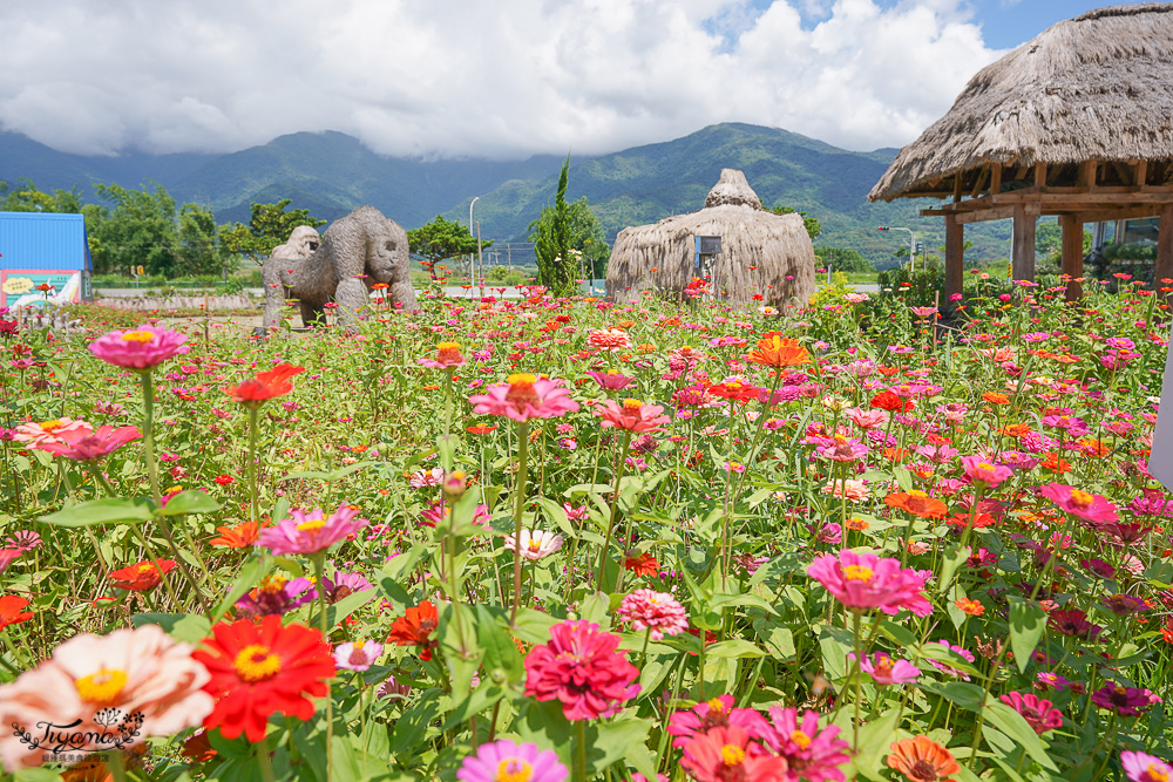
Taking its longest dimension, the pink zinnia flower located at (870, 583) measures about 8.5 centimeters.
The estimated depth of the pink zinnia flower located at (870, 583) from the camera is 45.6 centimeters.
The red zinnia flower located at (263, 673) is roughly 7.5 centimeters across.
